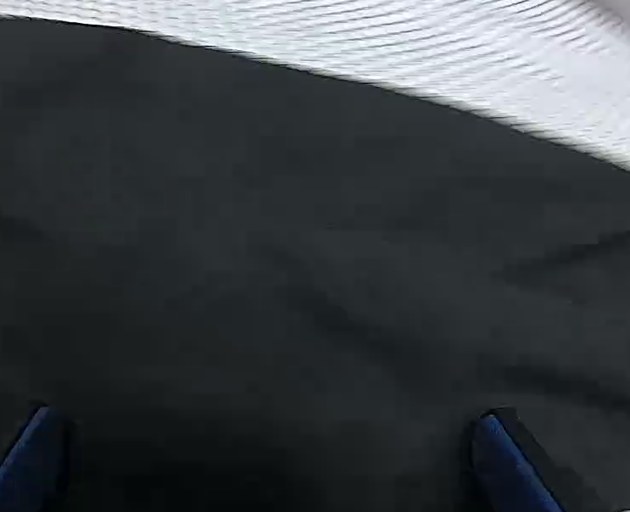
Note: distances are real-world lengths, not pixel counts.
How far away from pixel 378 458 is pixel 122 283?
0.08 meters

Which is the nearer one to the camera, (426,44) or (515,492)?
(515,492)

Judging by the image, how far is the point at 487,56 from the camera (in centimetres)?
24.4

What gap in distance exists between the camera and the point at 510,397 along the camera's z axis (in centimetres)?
13.5

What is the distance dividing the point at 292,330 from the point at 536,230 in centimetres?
9.2

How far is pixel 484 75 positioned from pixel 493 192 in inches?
3.39

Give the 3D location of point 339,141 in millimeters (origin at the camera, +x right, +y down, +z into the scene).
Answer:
(9, -39, 176)

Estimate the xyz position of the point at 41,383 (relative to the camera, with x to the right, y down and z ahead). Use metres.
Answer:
(-0.067, 0.032, 0.115)

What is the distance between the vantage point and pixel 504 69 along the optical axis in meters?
0.24

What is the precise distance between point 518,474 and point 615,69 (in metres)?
0.29

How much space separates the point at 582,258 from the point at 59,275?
0.548 feet

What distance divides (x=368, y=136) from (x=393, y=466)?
10.9 cm

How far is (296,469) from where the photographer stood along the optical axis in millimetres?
119

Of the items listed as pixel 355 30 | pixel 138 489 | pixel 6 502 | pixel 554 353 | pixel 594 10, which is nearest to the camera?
pixel 6 502

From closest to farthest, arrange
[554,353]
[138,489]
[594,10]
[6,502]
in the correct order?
[6,502]
[138,489]
[554,353]
[594,10]

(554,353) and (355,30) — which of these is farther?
(355,30)

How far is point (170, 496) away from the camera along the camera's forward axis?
0.357 ft

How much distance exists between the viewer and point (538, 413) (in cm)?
13.3

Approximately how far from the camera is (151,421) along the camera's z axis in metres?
0.12

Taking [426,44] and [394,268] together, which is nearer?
[394,268]

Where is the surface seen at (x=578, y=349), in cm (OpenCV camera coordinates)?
(8.3, 2.8, 14.7)

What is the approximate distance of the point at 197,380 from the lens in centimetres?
12.6

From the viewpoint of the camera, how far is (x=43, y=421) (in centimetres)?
10.0
